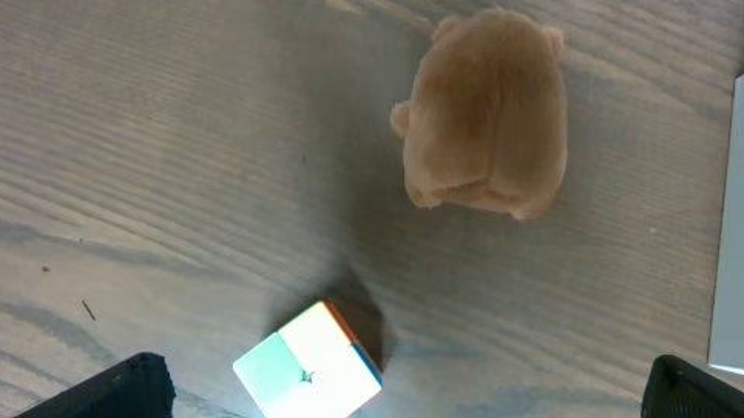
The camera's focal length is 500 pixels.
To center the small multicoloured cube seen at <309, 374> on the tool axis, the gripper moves 4 centimeters to the left and 10 centimeters down.
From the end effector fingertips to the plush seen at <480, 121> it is 16 centimeters.
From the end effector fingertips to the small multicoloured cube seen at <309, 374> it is 14 centimeters.
